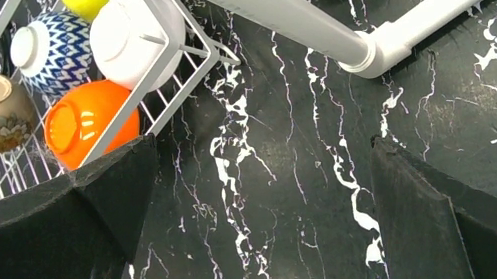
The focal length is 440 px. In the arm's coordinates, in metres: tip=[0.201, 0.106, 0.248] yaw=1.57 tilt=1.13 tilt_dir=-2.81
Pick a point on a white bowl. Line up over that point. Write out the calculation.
White bowl: pixel (124, 52)
Spot straight below the gripper: (435, 155)
Error right in the image: about -0.265 m
Error up in the image: about 0.102 m
Image right, in the arm's axes = (cos(yaw), sin(yaw)) = (cos(1.57), sin(1.57)) = (0.001, 1.000)
Image up, in the arm's axes = (-sin(yaw), cos(yaw)) = (-1.000, 0.001)
Move = error right * image right + error up * image up = -0.265 * (0.001, 1.000) + 0.102 * (-1.000, 0.001) = (-0.102, -0.265) m
Goal = tip + move = (0.201, 0.106) + (-0.102, -0.265) = (0.099, -0.159) m
Length of the move = sqrt((-0.102)^2 + (-0.265)^2) = 0.284 m
Lined up to begin with (within 0.02 m)? 0.284 >= 0.02, so no
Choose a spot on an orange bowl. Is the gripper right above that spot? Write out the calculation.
Orange bowl: pixel (77, 119)
Spot straight below the gripper: (435, 155)
Error right in the image: about -0.327 m
Error up in the image: about 0.039 m
Image right, in the arm's axes = (cos(yaw), sin(yaw)) = (cos(1.57), sin(1.57)) = (0.001, 1.000)
Image up, in the arm's axes = (-sin(yaw), cos(yaw)) = (-1.000, 0.001)
Move = error right * image right + error up * image up = -0.327 * (0.001, 1.000) + 0.039 * (-1.000, 0.001) = (-0.039, -0.327) m
Goal = tip + move = (0.201, 0.106) + (-0.039, -0.327) = (0.162, -0.221) m
Length of the move = sqrt((-0.039)^2 + (-0.327)^2) = 0.329 m
Lined up (within 0.02 m)? 0.329 >= 0.02, so no
